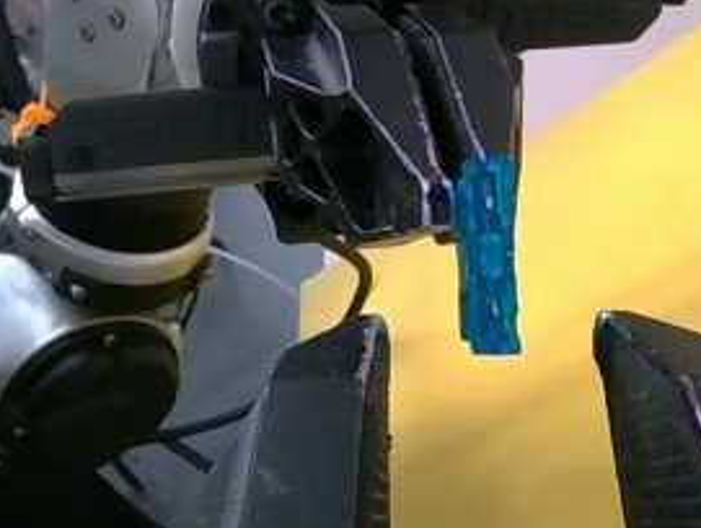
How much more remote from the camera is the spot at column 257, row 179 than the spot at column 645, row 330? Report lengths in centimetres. Close to 7.9 cm.
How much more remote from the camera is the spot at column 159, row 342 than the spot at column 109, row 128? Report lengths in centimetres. Close to 16.9 cm.
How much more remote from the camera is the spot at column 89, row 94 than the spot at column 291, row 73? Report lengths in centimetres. Close to 13.4 cm.
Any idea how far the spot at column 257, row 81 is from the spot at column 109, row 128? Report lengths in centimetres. approx 2.6 cm
